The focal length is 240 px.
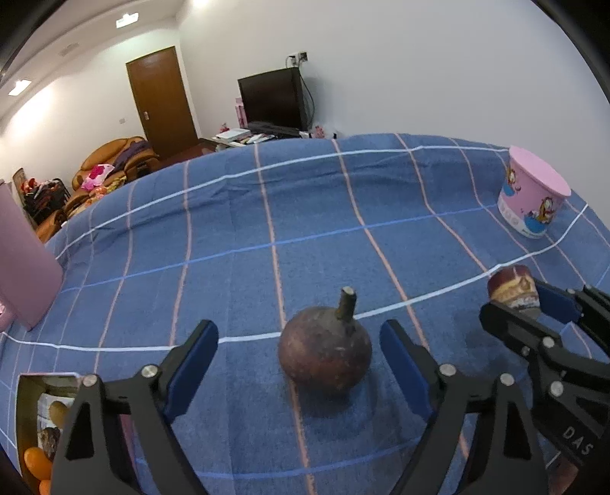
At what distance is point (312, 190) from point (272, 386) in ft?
0.615

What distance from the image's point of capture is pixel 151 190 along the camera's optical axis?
9.41 inches

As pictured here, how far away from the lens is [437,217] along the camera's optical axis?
0.711ft

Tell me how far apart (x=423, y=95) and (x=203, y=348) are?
3.702 ft

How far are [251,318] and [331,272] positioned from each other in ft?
0.235

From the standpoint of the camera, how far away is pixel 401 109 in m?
0.846

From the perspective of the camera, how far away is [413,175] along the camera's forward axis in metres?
0.232

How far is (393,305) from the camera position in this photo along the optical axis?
0.508 ft

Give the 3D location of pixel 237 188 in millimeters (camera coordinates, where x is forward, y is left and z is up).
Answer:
(235, 65, 77)

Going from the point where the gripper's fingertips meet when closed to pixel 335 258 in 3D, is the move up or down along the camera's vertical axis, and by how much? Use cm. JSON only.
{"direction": "up", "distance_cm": 3.7}

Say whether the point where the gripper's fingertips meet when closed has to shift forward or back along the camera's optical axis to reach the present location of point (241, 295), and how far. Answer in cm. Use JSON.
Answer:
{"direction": "forward", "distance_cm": 4.7}

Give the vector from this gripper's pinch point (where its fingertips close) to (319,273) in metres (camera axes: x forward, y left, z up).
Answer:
(0.054, -0.017, 0.024)

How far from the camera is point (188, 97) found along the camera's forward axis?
2.985 meters

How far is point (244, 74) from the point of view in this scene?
163.3 cm

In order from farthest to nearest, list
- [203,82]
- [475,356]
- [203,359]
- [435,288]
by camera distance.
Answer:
1. [203,82]
2. [435,288]
3. [475,356]
4. [203,359]

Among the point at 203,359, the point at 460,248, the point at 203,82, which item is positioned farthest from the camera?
the point at 203,82

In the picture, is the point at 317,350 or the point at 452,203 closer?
the point at 317,350

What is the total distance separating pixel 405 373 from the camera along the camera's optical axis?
0.254 feet

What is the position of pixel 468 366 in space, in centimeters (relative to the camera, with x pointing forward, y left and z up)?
(11.0, -11.0, -6.9)

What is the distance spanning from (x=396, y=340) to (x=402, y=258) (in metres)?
0.111

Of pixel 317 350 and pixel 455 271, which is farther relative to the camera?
pixel 455 271

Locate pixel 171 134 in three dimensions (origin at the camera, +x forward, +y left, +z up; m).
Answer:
(3.186, 2.210, 2.188)

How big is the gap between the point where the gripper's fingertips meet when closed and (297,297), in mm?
42

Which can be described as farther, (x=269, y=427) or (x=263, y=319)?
(x=263, y=319)

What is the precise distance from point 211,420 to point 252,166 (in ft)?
0.776

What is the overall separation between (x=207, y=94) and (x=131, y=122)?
1476 mm

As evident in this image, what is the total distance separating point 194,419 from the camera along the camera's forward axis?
11.0 cm
